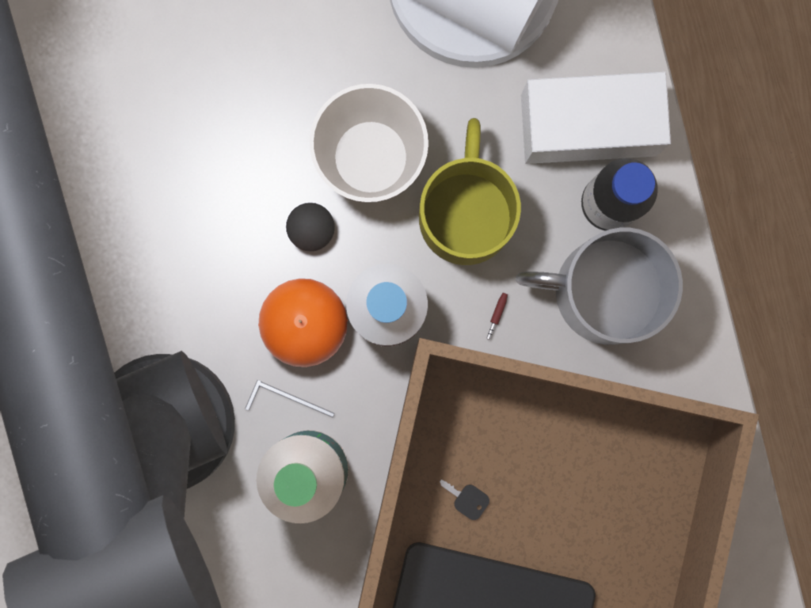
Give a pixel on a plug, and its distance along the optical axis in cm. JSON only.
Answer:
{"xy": [497, 313], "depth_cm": 137.3}

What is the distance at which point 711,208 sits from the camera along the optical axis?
2255 mm

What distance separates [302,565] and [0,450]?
0.264m

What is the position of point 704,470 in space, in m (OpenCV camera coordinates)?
(0.243, 0.135, 1.366)

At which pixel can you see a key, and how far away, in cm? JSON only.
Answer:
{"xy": [468, 500], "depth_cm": 136.8}

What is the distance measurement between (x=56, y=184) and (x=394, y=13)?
1.669ft

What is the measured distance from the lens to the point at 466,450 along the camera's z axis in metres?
1.372

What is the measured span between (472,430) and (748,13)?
109.9 centimetres

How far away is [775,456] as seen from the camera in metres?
2.242

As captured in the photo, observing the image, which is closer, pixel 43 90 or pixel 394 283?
pixel 394 283

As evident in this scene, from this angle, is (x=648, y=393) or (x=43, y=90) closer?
(x=648, y=393)

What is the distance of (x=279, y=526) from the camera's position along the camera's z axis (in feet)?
4.502

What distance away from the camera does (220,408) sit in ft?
4.400

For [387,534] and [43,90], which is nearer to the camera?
[387,534]

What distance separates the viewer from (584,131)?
130.9 centimetres

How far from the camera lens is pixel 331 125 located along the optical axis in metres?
1.336

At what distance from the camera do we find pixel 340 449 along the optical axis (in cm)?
133.4

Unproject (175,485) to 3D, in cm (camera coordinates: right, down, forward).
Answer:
(-14.5, 11.5, 106.4)

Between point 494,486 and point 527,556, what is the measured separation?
0.062m
